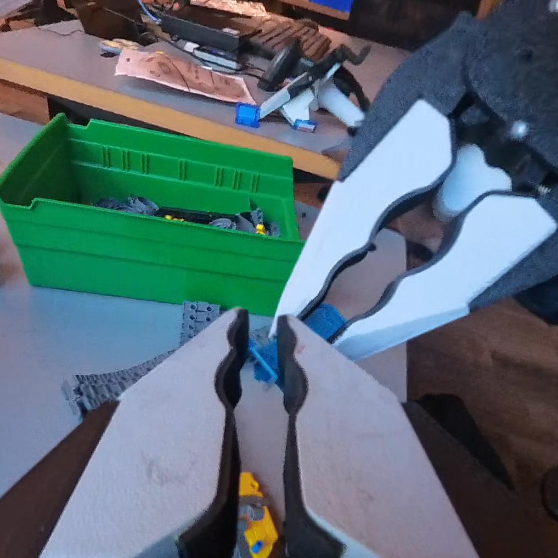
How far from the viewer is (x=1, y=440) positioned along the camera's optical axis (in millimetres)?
298

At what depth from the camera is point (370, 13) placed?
1776 millimetres

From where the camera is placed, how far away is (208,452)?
0.077 meters

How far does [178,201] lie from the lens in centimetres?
60.9

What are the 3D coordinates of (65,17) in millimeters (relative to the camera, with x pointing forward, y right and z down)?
(3088, -1350, -1550)

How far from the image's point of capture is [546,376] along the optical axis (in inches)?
65.45

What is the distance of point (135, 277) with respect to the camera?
444mm

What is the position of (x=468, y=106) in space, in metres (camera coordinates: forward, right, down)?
(0.182, 0.070, -0.059)

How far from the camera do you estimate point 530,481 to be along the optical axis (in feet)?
4.020

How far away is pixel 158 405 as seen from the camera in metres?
0.089

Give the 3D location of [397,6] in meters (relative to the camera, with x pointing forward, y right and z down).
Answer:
(1.773, 0.407, -0.900)

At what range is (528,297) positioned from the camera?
293mm
